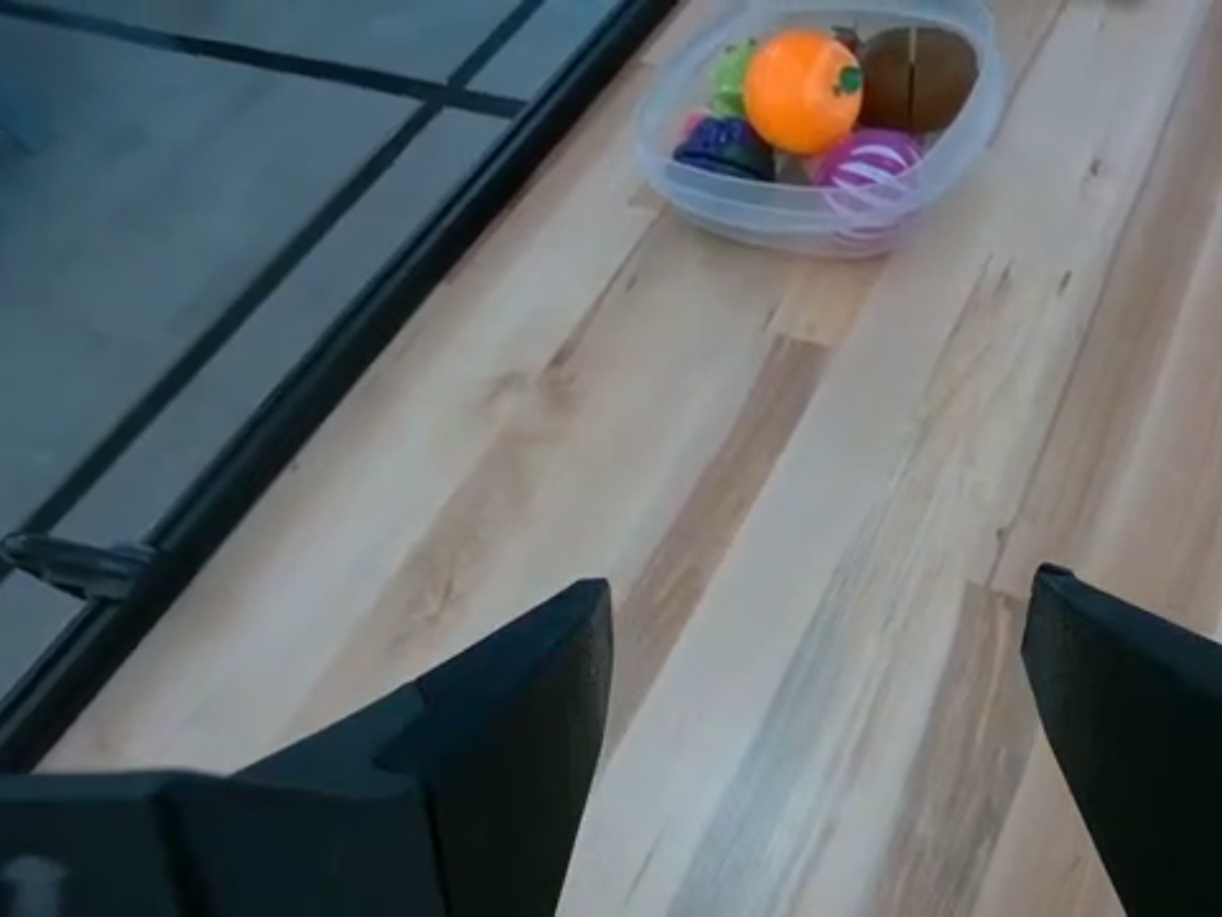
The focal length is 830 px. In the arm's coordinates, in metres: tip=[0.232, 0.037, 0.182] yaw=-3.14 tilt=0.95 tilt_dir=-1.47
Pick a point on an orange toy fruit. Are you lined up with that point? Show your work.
Orange toy fruit: pixel (805, 77)
Spot straight below the gripper: (850, 859)
Offset right in the image ≈ 0.006 m, ignoring height (the point only appears left of the landing spot because of the viewpoint)
Offset up in the image ≈ 0.306 m
Image right, in the arm's axes = (cos(yaw), sin(yaw)) = (cos(-3.14), sin(-3.14)) = (-1.000, -0.002)
Image up, in the arm's axes = (-sin(yaw), cos(yaw)) = (0.002, -1.000)
Move = offset right × image right + offset up × image up = 0.006 × (-1.000, -0.002) + 0.306 × (0.002, -1.000) = (-0.005, -0.306) m
Target = tip + move = (0.232, 0.037) + (-0.005, -0.306) = (0.227, -0.269) m
Distance to move = √((-0.005)² + (-0.306)²) = 0.306 m
Lined up (within 0.02 m)? 0.306 ≥ 0.02, so no
